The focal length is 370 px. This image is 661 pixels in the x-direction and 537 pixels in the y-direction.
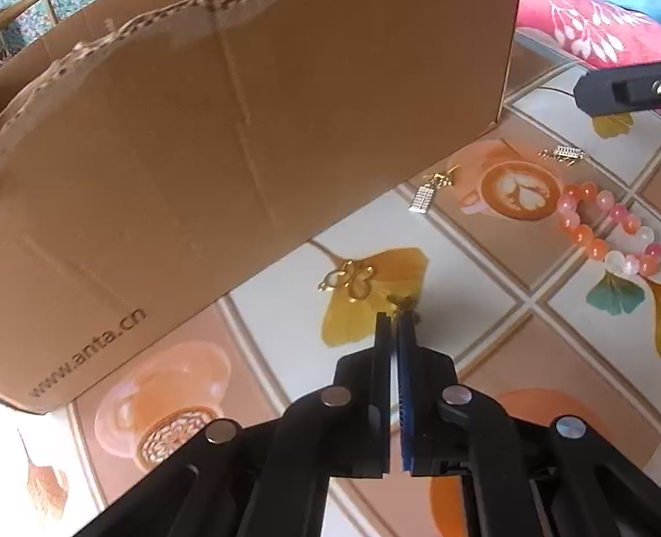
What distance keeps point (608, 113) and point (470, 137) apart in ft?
0.250

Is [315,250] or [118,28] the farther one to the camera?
[118,28]

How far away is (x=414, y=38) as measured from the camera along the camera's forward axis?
0.107m

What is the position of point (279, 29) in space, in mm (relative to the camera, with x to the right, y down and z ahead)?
(-16, -63, 82)

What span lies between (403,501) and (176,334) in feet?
0.353

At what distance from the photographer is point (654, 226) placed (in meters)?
0.126

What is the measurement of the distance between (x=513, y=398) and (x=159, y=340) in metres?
0.140

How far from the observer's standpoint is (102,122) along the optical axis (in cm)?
7.3

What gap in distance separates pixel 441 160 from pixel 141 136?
5.49 inches

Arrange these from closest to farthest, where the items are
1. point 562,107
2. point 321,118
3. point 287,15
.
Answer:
point 287,15
point 321,118
point 562,107

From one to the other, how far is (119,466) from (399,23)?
19.5 cm

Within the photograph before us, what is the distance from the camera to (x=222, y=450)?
6.6 centimetres

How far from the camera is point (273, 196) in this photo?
0.127m

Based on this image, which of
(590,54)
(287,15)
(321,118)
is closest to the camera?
(287,15)

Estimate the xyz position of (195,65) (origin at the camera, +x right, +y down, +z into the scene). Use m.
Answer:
(-0.036, -0.049, 0.077)

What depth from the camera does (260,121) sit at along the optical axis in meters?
0.102

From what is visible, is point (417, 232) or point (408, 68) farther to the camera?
point (417, 232)

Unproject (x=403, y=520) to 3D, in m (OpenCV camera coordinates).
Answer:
(0.019, 0.080, 0.093)

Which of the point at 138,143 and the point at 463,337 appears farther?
the point at 463,337

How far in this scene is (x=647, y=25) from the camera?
19.3 centimetres

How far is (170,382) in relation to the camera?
0.432 ft

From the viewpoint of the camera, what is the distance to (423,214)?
0.155 m
